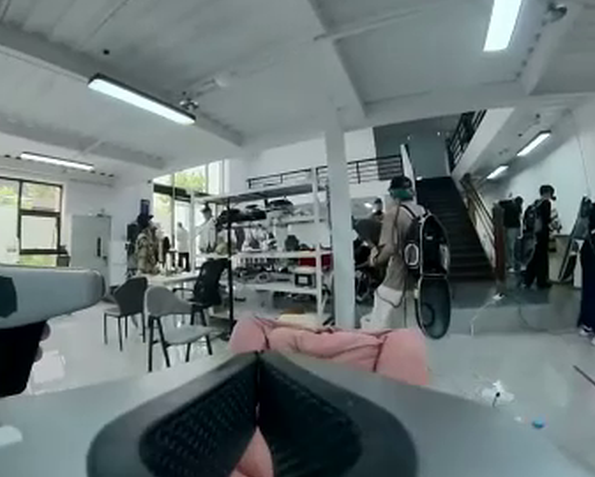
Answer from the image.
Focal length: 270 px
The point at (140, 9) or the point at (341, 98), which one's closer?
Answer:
The point at (140, 9).
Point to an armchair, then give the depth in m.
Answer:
(329, 348), 0.82 m
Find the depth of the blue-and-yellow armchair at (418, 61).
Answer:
I can't find the blue-and-yellow armchair in this picture.
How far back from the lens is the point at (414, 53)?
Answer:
About 2.17 m.
